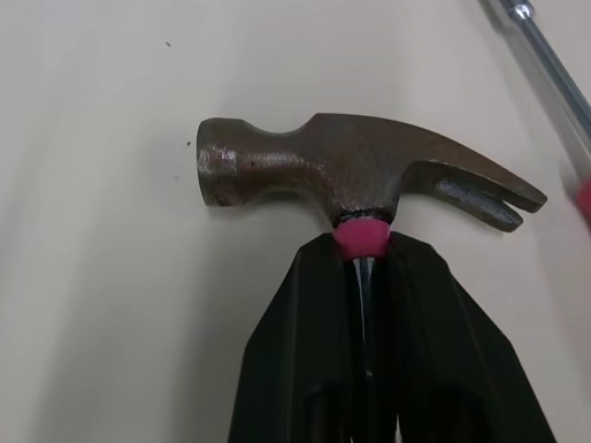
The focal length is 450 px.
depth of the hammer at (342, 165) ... 0.096 m
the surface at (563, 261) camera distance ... 0.105 m
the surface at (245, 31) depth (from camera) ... 0.131 m
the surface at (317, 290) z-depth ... 0.074 m
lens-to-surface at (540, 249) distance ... 0.107 m
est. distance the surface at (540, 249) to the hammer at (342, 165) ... 0.055 m
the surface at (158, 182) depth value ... 0.112 m
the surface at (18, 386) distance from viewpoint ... 0.094 m
